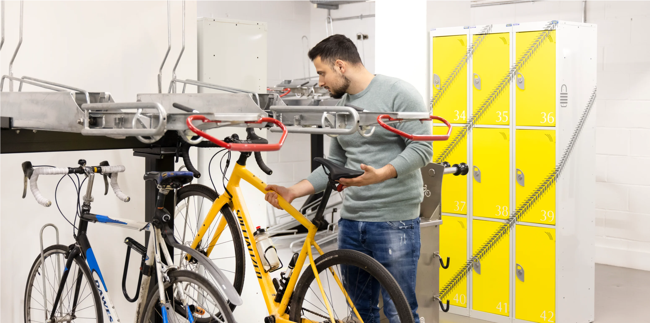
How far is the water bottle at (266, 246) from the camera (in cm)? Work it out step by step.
Edges: (256, 227), (275, 270)
True size ≈ 18.0 cm
Size in the image = √((275 − 256)² + (270 − 227)²) = 47 px
Focal length ≈ 580 px
Distance from the camera = focal length × true size / size in the image = 580 × 18.0 / 47 = 222.1 cm
